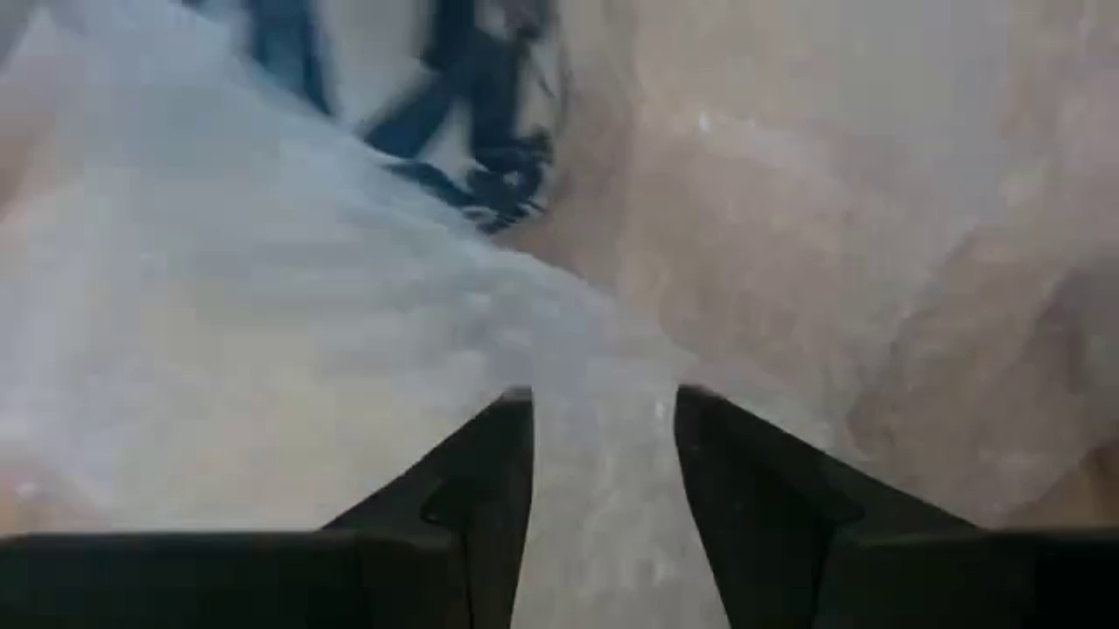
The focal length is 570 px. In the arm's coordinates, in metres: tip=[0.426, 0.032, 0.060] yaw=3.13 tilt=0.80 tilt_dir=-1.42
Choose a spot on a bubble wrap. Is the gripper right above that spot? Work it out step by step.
Bubble wrap: pixel (602, 481)
Spot straight below the gripper: (628, 465)
Offset right in the image ≈ -0.008 m
Offset up in the image ≈ -0.004 m
Image right, in the arm's axes = (cos(yaw), sin(yaw)) = (cos(3.13), sin(3.13)) = (-1.000, 0.012)
Image up, in the arm's axes = (-sin(yaw), cos(yaw)) = (-0.012, -1.000)
Move = offset right × image right + offset up × image up = -0.008 × (-1.000, 0.012) + (-0.004) × (-0.012, -1.000) = (0.008, 0.004) m
New position = tip + move = (0.426, 0.032) + (0.008, 0.004) = (0.434, 0.036) m
Distance to move = √(0.008² + 0.004²) = 0.009 m
Lined up (within 0.02 m)? 0.009 < 0.02, so yes
